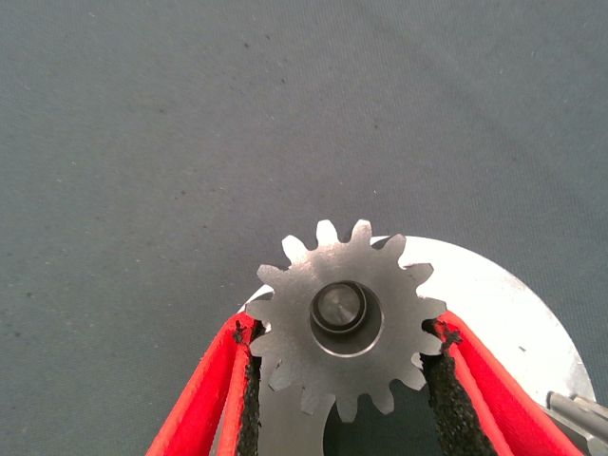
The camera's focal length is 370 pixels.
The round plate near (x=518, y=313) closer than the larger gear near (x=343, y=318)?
no

